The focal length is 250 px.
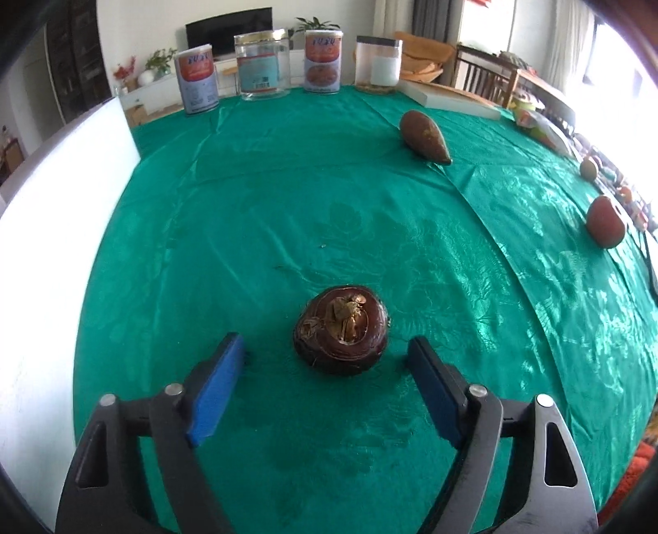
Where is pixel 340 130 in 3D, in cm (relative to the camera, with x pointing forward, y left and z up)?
(26.0, -1.7, 16.2)

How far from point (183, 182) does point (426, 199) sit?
0.218 meters

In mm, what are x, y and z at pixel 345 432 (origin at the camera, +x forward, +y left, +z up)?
(97, -9, -72)

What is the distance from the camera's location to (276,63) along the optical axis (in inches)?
11.80

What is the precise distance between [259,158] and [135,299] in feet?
0.546

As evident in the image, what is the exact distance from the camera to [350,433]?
9.7 cm

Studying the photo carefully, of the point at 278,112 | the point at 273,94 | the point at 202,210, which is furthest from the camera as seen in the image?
the point at 273,94

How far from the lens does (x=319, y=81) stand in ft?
1.112

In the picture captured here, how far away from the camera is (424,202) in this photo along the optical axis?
187mm

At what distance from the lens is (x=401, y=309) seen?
0.133 meters

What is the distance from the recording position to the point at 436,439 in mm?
93

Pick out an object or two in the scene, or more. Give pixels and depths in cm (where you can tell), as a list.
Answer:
- brown pointed fruit [423,137]: 21.0 cm
- dark brown round fruit [341,330]: 10.4 cm
- red apple [605,222]
- white board [54,229]
- glass jar [263,66]
- white canister [378,61]: 32.4 cm

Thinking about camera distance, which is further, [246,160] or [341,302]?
[246,160]

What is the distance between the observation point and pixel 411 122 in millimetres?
220

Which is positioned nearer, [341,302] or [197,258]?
[341,302]

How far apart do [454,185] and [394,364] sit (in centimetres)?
17.7

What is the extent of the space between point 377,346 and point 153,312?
0.129m

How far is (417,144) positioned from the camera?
0.219m
